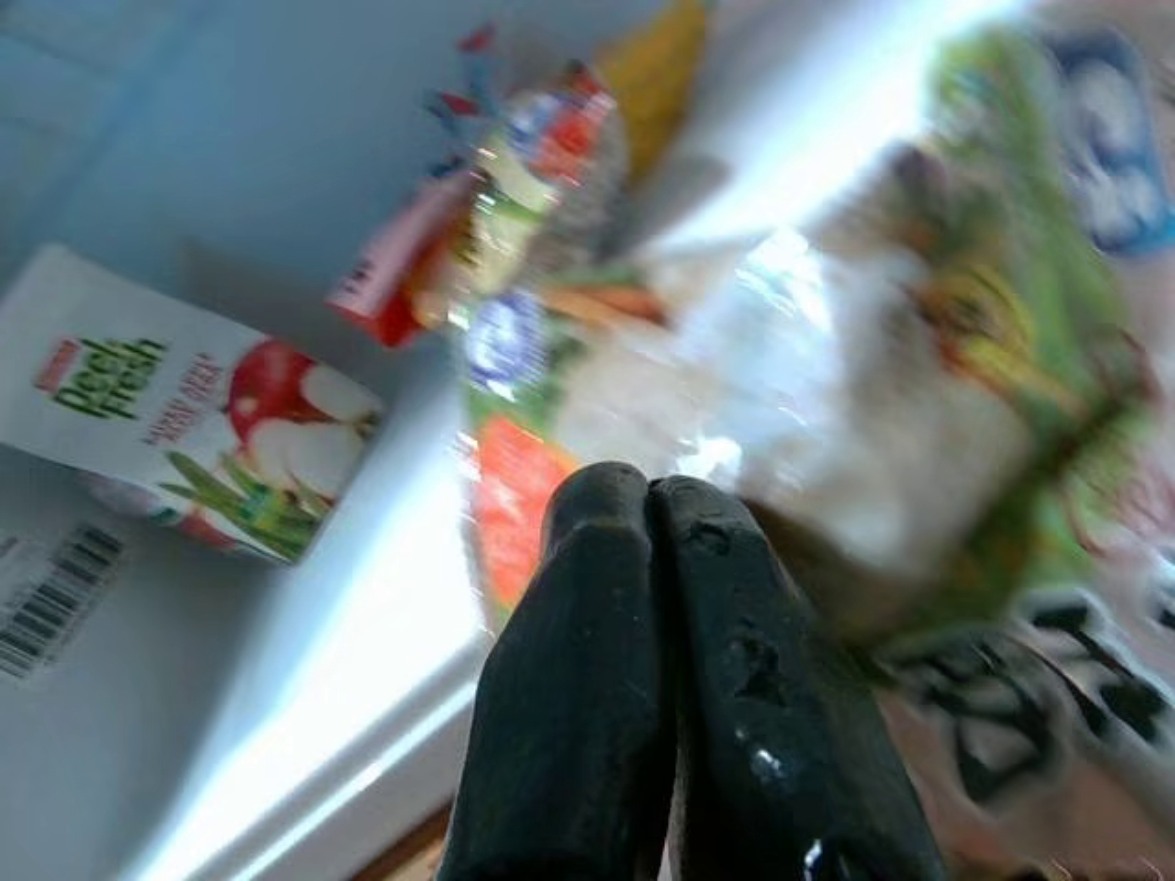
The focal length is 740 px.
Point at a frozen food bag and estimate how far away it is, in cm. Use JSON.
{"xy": [210, 430], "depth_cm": 25.4}
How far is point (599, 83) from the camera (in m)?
0.217
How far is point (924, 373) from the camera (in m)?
0.095
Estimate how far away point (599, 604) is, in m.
0.064
